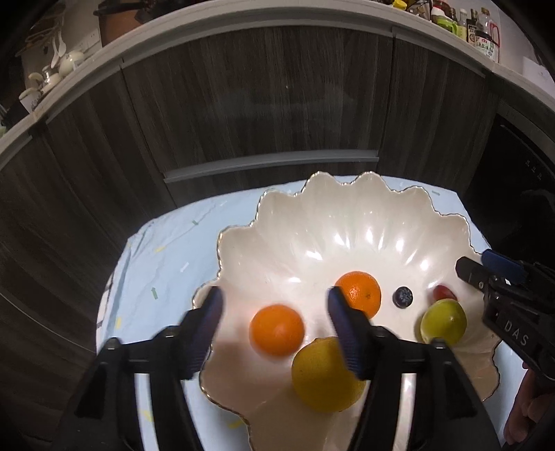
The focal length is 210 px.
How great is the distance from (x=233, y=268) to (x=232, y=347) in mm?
66

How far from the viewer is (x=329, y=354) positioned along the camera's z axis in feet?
0.39

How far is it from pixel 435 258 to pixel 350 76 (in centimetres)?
38.6

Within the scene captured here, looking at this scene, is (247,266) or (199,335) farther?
(247,266)

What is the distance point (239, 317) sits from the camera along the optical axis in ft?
0.54

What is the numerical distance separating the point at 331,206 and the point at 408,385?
0.20 meters

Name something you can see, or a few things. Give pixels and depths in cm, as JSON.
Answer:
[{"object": "yellow lemon", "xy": [326, 375], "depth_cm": 11.1}, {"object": "scalloped white bowl", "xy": [347, 215], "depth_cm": 22.3}]

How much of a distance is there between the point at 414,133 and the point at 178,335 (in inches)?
24.42

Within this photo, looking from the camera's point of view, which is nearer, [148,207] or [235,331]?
[235,331]

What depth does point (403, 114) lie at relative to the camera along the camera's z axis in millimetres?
389

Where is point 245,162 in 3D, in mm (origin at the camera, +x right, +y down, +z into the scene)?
(-72, -178, 491)

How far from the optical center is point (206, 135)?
0.43 meters

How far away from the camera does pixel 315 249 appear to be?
0.22m

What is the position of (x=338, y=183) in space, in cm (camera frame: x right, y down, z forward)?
(6.9, -5.7, 22.1)

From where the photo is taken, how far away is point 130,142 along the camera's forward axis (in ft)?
1.32

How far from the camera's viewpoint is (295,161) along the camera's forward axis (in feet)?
1.61

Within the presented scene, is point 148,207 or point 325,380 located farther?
point 148,207

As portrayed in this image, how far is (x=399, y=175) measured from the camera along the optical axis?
1.753 feet
